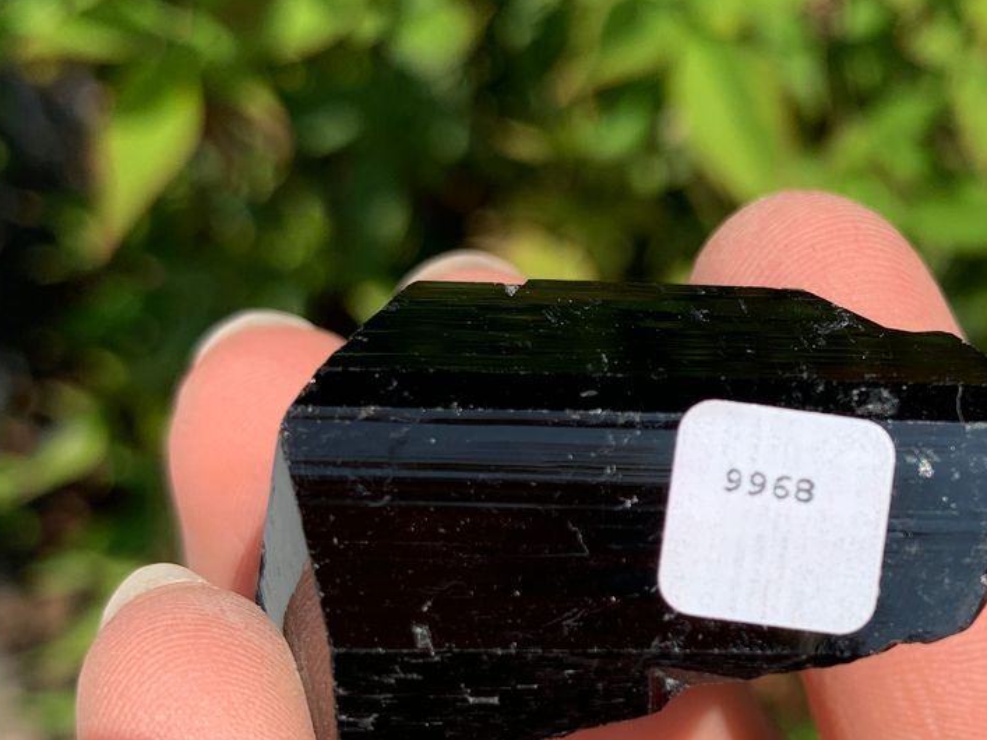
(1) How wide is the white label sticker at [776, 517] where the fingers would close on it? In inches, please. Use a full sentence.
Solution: The white label sticker at [776, 517] is roughly 0.5 in across.
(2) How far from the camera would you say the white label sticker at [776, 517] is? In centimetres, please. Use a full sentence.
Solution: The depth of the white label sticker at [776, 517] is 12.7 cm.
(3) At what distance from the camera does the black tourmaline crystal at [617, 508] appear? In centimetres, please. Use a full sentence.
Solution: The black tourmaline crystal at [617, 508] lies at roughly 12.7 cm from the camera.
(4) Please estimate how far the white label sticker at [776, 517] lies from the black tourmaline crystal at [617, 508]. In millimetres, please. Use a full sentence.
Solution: The distance from the white label sticker at [776, 517] to the black tourmaline crystal at [617, 508] is 10 mm.
